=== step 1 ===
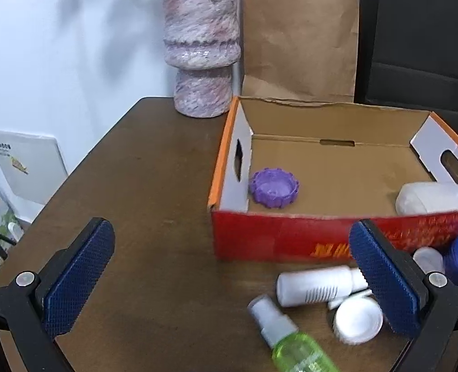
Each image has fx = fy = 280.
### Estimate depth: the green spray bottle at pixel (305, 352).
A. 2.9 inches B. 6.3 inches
B

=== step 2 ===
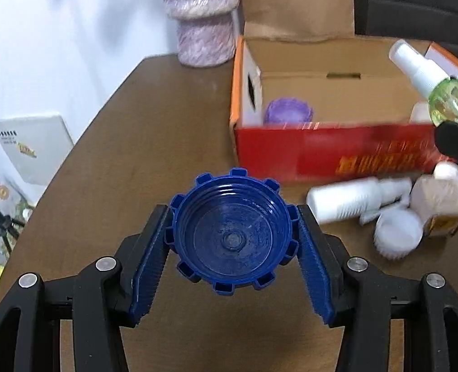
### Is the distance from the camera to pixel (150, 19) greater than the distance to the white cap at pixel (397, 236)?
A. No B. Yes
B

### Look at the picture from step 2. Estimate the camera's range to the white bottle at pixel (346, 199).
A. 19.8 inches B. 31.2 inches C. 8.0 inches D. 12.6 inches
C

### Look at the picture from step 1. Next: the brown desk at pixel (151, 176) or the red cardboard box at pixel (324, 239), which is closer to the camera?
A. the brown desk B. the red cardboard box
B

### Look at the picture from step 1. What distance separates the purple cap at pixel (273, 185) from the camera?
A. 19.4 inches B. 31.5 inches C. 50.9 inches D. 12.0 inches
D

